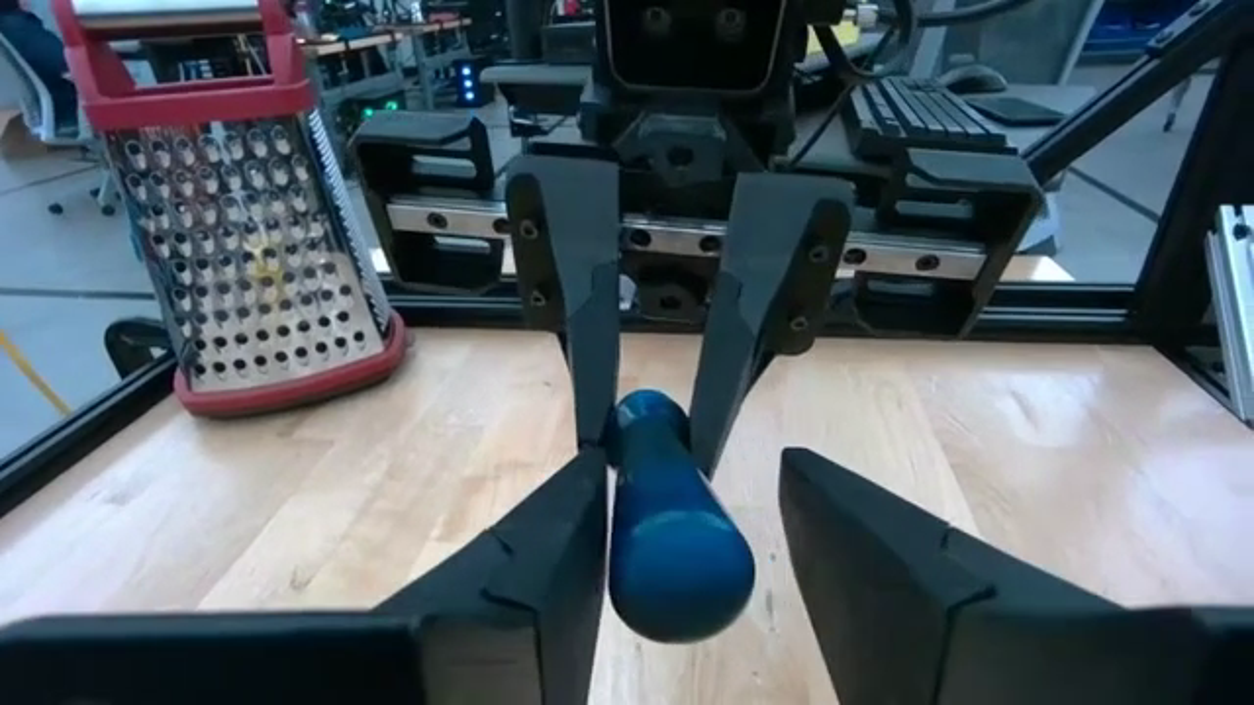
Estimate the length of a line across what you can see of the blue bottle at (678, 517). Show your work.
Actual size ≈ 1.6 cm
Edge pixels: (614, 517), (729, 517)
Apparent size = 729 − 614 = 115 px
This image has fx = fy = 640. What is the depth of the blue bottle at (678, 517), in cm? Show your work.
Distance = focal length × actual size / apparent size = 640 × 1.6 / 115 = 8.9 cm
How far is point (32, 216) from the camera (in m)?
3.91
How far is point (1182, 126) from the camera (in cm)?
417.4
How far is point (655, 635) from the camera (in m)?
0.08
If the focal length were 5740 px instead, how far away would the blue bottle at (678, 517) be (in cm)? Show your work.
Distance = focal length × actual size / apparent size = 5740 × 1.6 / 115 = 79.9 cm
